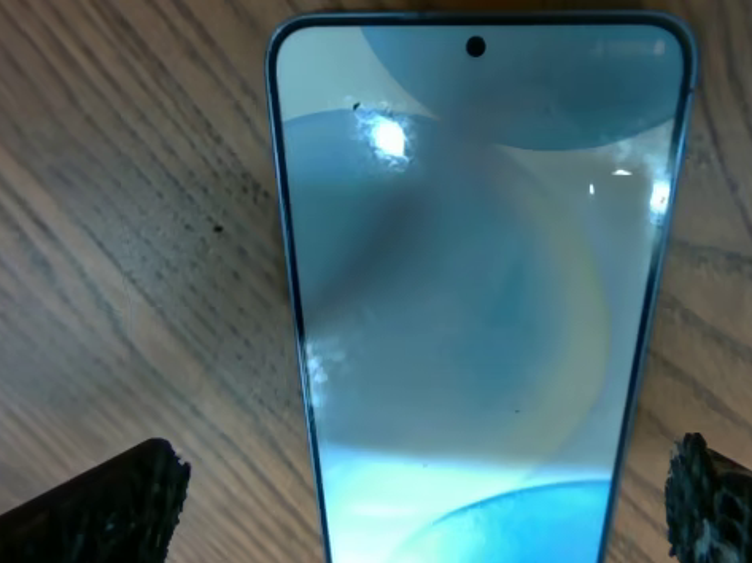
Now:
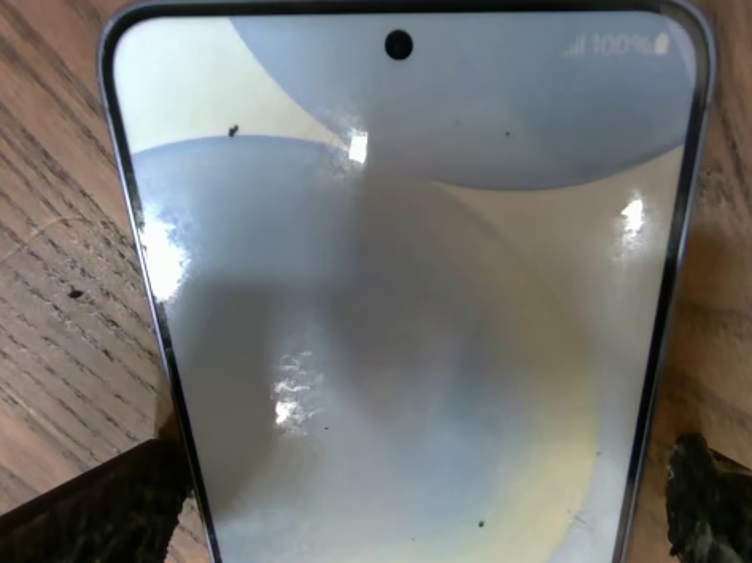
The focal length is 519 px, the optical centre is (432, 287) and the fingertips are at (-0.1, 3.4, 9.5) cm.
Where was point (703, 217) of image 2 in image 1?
[688, 175]
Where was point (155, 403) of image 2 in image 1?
[268, 314]
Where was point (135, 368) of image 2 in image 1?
[257, 286]
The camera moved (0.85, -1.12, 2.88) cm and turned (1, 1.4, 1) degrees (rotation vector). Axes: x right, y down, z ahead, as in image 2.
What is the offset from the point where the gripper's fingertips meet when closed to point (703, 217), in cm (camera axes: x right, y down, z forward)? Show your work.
In image 1: (688, 175)
Lens distortion: small
With the camera's turn undone = (688, 175) rotated by (-1, -1.4, -1) degrees = (670, 181)
Disparity in y = 181 − 217 = -36 px
Pixels from centre = 181 − 287 = -106 px
Depth = (focal length × move down − pixels from centre × move ahead) / disparity = (519 × (-1.12) − (-106) × 2.88) / (-36) = (-581.28 − (-305.28)) / (-36) = -276 / (-36) = 7.7 cm
Right of the camera = (x − centre x) × depth / focal length = (703 − 432) × 7.7 / 519 = 4.0 cm
Down from the camera = (y − centre y) × depth / focal length = (217 − 287) × 7.7 / 519 = -1.0 cm
From the fingertips = (right, down, depth) − fingertips = (4.0, -1.0, 7.7) − (-0.1, 3.4, 9.5) = (4.1, -4.4, -1.8) cm
Is that point where the fingertips would close? no
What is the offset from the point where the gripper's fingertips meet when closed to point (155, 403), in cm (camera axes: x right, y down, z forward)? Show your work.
In image 1: (268, 314)
Lens distortion: small
With the camera's turn undone = (268, 314) rotated by (-1, -1.4, -1) degrees = (254, 326)
Disparity in x = 254 − 155 = 99 px
Pixels from centre = 254 − 432 = -178 px
Depth = (focal length × move right − pixels from centre × move ahead) / disparity = (519 × 0.85 − (-178) × 2.88) / 99 = (441.15 − (-512.64)) / 99 = 953.79 / 99 = 9.6 cm
Right of the camera = (x − centre x) × depth / focal length = (155 − 432) × 9.6 / 519 = -5.1 cm
Down from the camera = (y − centre y) × depth / focal length = (403 − 287) × 9.6 / 519 = 2.1 cm
From the fingertips = (right, down, depth) − fingertips = (-5.1, 2.1, 9.6) − (-0.1, 3.4, 9.5) = (-5.0, -1.3, 0.1) cm
Is that point where the fingertips would close? no
